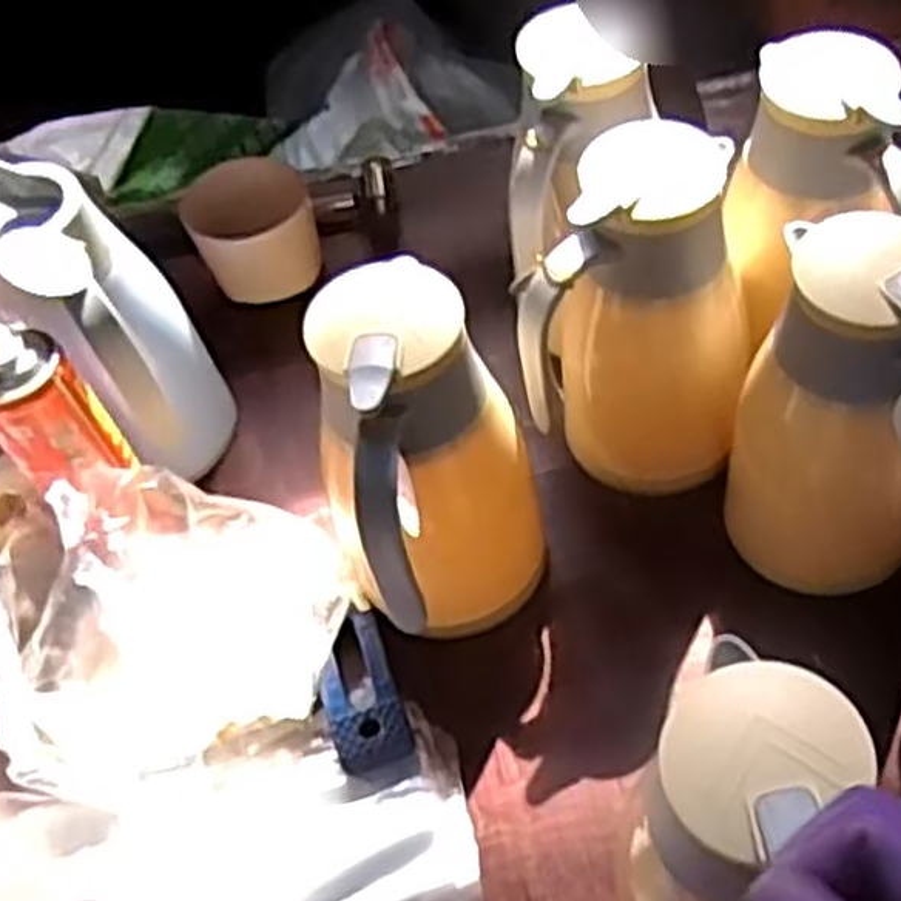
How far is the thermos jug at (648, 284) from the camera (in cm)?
74.8
